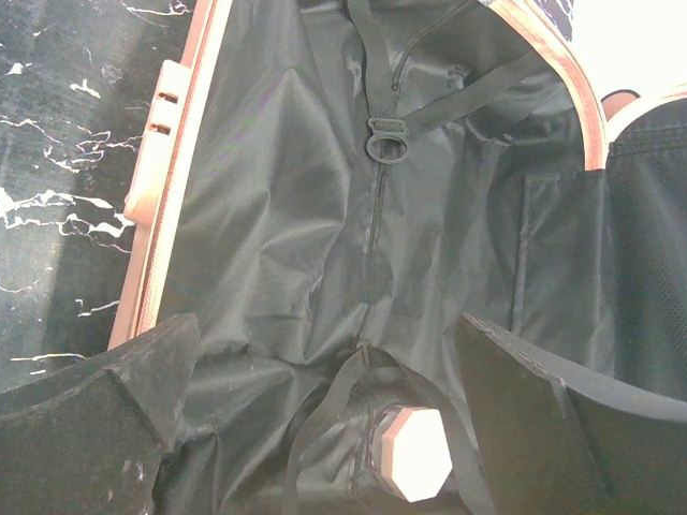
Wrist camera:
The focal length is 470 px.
> At what distance from the camera does the spot at pixel (564, 47) appear? Measure in centimeters.
41.8 cm.
> Let me check the distance from the spot at pixel (131, 268) to the spot at pixel (615, 252). Measure in centimeters.
43.6 cm.
> Which of these is closer to the viewer: the spot at pixel (131, 268) or the spot at pixel (421, 267)?
The spot at pixel (131, 268).
> Distance from the spot at pixel (601, 166) to the spot at pixel (425, 62)? Measure in centimeters.
20.4 cm.
